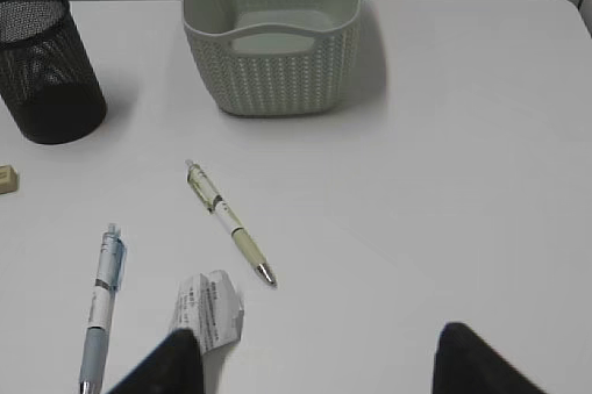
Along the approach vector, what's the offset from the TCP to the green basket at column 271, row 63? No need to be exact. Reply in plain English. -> Looking down the gripper's axis, the fingertips are behind the green basket at column 271, row 63 by 38 cm.
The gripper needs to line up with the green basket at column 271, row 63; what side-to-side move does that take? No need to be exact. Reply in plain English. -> For the fingers to line up with the green basket at column 271, row 63, the hand should shift 3 cm to the left.
